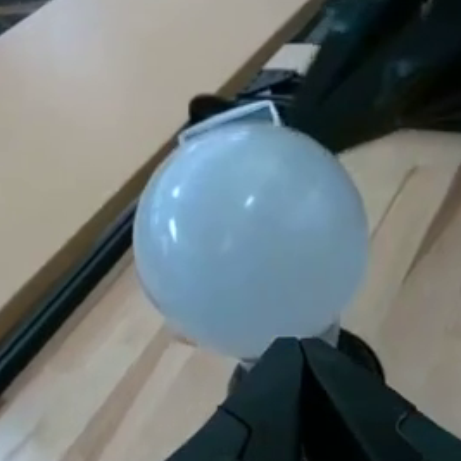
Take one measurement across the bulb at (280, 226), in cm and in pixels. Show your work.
Real size ≈ 5.6 cm
Edge pixels: (141, 278), (360, 197)
Apparent size = √((360 - 141)² + (278 - 197)²) = 233 px
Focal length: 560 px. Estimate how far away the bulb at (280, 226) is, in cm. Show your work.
Distance = focal length × real size / apparent size = 560 × 5.6 / 233 = 13.5 cm
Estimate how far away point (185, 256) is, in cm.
12.4
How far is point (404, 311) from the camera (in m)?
0.46
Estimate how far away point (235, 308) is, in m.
0.13
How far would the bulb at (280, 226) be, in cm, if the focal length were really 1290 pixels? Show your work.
Distance = focal length × real size / apparent size = 1290 × 5.6 / 233 = 31.0 cm
